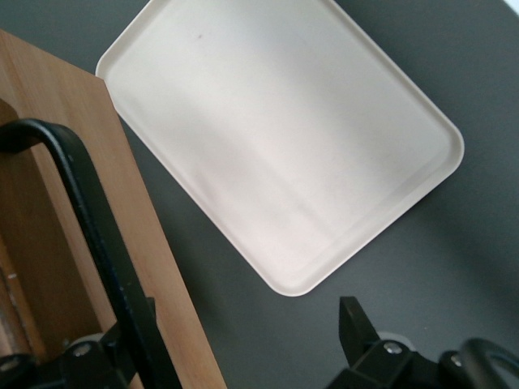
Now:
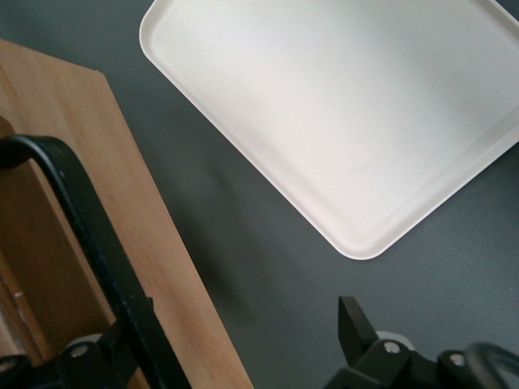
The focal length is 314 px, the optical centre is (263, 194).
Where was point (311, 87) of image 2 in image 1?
[252, 133]
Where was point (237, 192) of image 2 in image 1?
[179, 226]
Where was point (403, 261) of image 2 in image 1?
[331, 298]
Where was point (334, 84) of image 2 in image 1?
[272, 132]
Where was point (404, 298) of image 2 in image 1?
[331, 334]
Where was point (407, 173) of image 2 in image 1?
[335, 216]
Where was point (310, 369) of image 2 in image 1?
out of view
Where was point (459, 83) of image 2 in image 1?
[379, 140]
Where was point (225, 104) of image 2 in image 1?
[172, 143]
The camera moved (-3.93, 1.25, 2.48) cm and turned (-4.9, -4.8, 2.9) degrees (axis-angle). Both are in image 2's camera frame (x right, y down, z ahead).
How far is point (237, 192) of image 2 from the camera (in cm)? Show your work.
Same point in image 1: (179, 226)
Lens distortion: small
Without the rotation = (179, 226) rotated by (4.9, 4.8, -2.9) degrees = (208, 202)
Disparity in x = 208 - 237 = -29 px
Pixels from centre = 208 - 263 = -55 px
Depth = (focal length * move right - pixels from centre * move ahead) / disparity = (314 * (-3.93) - (-55) * 2.48) / (-29) = (-1234.02 - (-136.4)) / (-29) = -1097.62 / (-29) = 37.8 cm
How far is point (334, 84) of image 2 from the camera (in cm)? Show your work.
Same point in image 1: (272, 132)
Lens distortion: small
Without the rotation = (272, 132) rotated by (4.9, 4.8, -2.9) degrees = (295, 102)
Disparity in x = 295 - 334 = -39 px
Pixels from centre = 295 - 263 = 32 px
Depth = (focal length * move right - pixels from centre * move ahead) / disparity = (314 * (-3.93) - 32 * 2.48) / (-39) = (-1234.02 - 79.36) / (-39) = -1313.38 / (-39) = 33.7 cm
